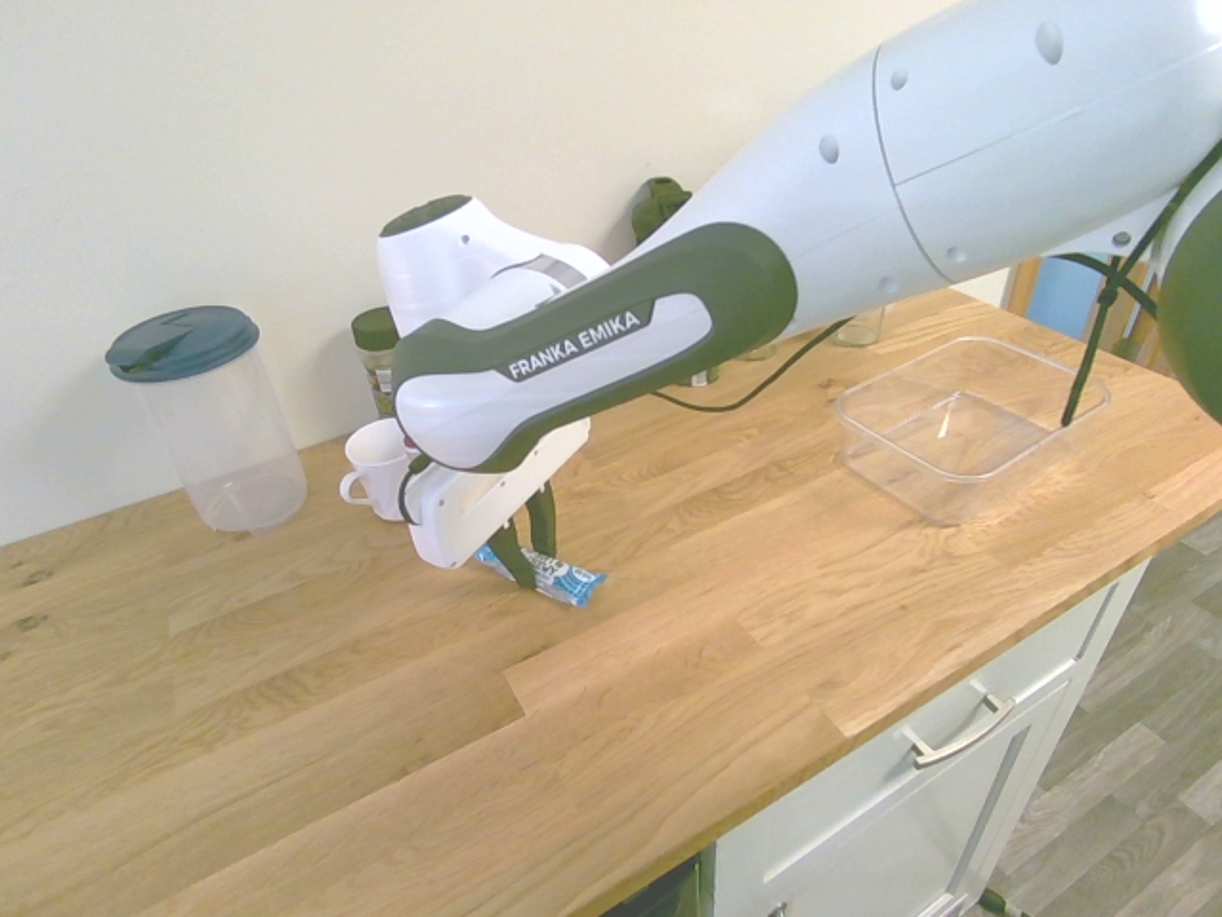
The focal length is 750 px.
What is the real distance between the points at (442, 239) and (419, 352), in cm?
10.6
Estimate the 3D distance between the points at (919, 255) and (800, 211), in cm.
5.3
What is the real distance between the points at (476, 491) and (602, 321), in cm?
27.4
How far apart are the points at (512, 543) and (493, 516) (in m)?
0.049
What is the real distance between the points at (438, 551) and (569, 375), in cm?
24.8
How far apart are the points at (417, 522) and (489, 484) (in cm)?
6.6
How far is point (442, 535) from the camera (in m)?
0.564
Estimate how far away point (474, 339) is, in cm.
39.6
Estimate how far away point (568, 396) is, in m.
0.384
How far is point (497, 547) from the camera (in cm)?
64.7
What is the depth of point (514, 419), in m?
0.405
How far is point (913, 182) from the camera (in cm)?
30.0
